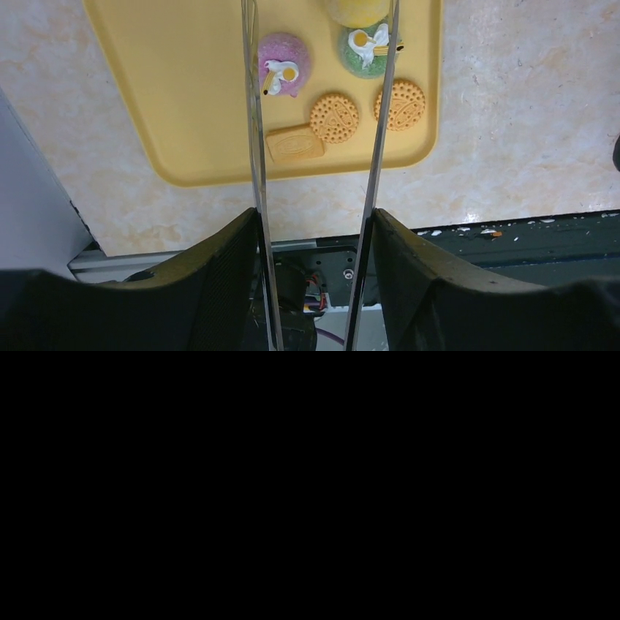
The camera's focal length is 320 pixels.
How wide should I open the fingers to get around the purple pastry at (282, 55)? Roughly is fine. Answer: 0.05 meters.
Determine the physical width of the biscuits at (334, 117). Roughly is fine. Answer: 0.05 meters.
